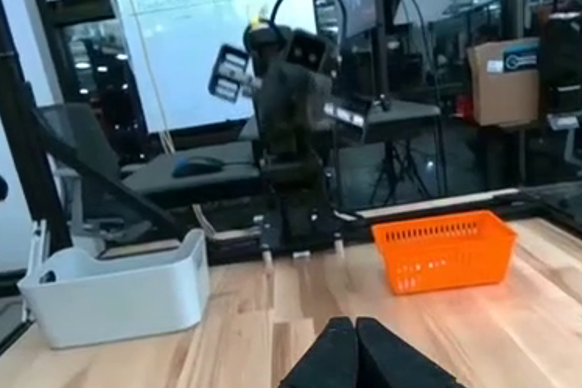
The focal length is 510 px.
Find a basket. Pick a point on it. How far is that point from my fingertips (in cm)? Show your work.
Where the fingertips would meet: pixel (360, 338), depth ~ 10.9 cm
Basket: pixel (445, 251), depth ~ 55.7 cm
Ahead = object depth - fingertip depth = 55.7 - 10.9 = 44.8 cm
Right of the fingertips ~ 13.8 cm
Down from the fingertips ~ -1.9 cm
Distance = sqrt(ahead**2 + right**2 + down**2) = sqrt(44.8**2 + 13.8**2 + (-1.9)**2) = 46.9 cm
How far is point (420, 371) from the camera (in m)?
0.077
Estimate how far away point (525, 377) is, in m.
0.401
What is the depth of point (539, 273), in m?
0.582
